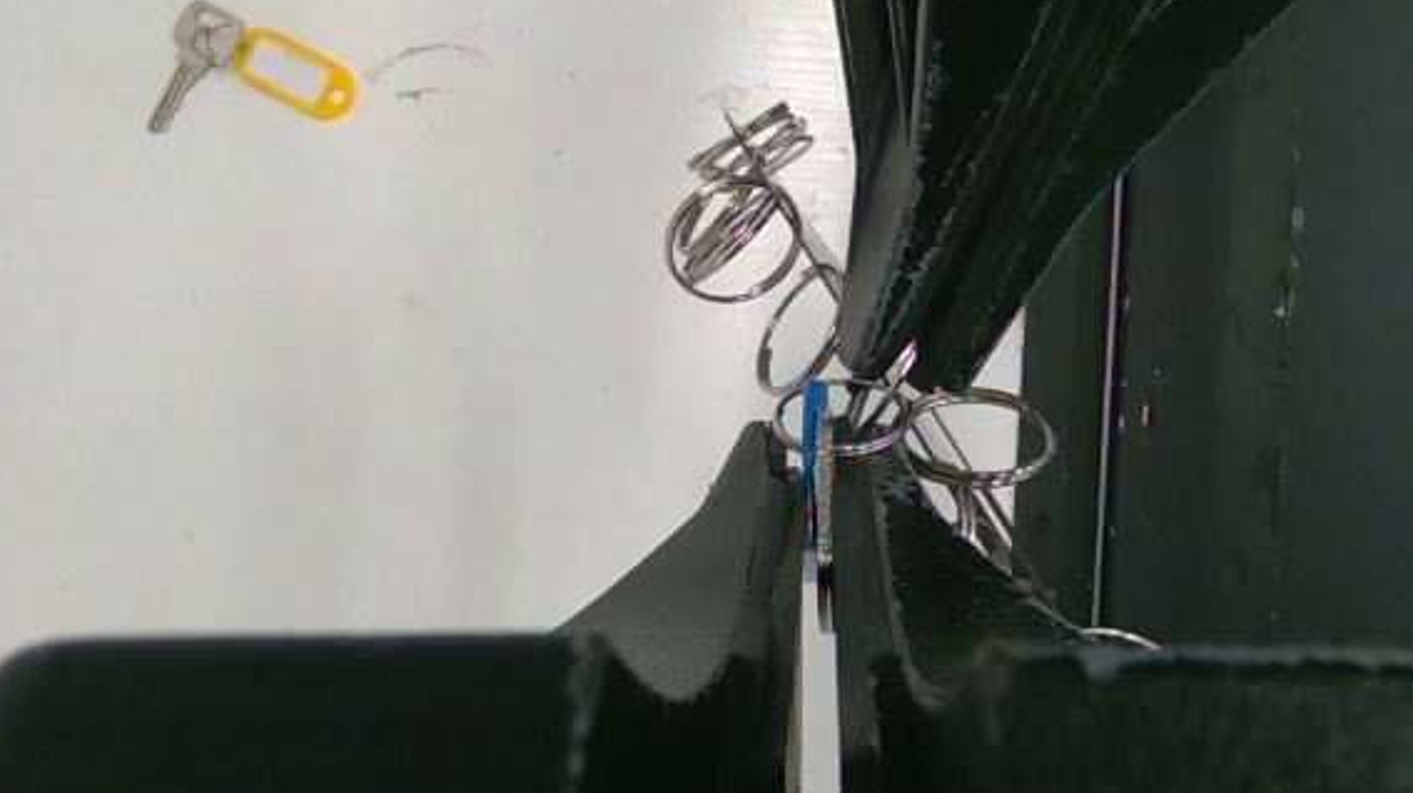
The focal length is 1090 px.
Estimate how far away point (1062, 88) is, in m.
0.115
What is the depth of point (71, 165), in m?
0.402
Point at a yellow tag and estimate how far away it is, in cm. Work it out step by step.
Pixel: (330, 100)
Opposite edges: (240, 46), (351, 102)
Span in pixels = sqrt((351 - 240)**2 + (102 - 46)**2) = 124 px
Physical span ~ 4.7 cm
Depth = focal length * physical span / span in pixels = 1090 * 4.7 / 124 = 41.3 cm
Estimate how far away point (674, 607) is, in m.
0.082
